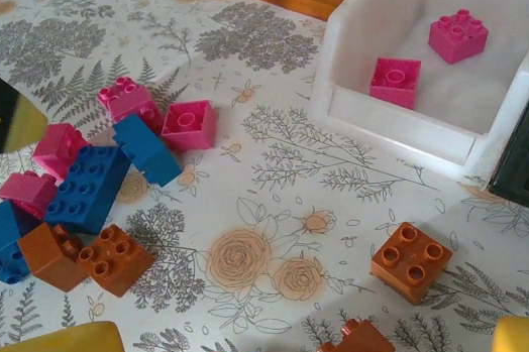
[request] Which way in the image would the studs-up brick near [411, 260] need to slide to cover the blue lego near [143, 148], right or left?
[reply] left
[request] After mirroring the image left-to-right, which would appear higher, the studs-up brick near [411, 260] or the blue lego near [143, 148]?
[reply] the blue lego
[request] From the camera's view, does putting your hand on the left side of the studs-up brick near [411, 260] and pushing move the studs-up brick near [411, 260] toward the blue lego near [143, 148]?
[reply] no
